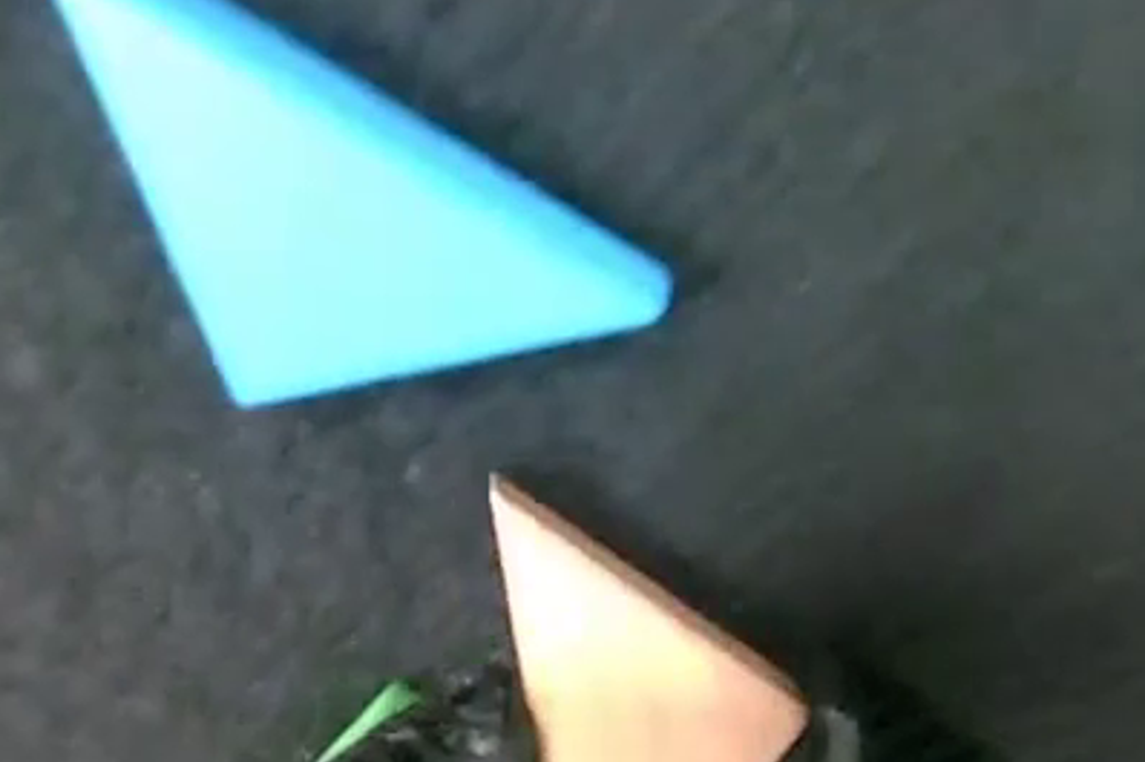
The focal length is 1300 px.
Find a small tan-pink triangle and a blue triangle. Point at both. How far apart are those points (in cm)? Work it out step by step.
Small tan-pink triangle: pixel (628, 694), depth ~ 12.1 cm
Blue triangle: pixel (326, 205), depth ~ 9.7 cm
Difference in the image plane ~ 4.5 cm
Depth difference = 12.1 - 9.7 = 2.4 cm
Total distance = sqrt(difference in the image plane**2 + depth difference**2) = sqrt(4.5**2 + 2.4**2) = 5.1 cm
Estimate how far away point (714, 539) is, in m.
0.114
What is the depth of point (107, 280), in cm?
10.8
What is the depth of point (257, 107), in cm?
9.4
